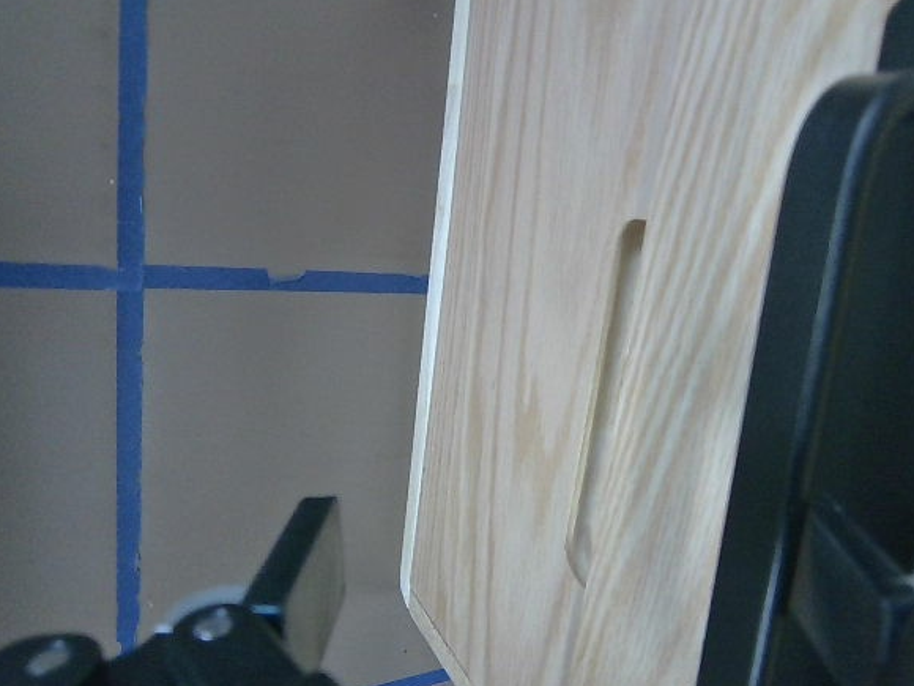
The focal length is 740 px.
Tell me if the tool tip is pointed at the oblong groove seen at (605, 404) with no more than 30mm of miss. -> Yes.
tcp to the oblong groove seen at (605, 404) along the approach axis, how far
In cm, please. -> 8.1cm.
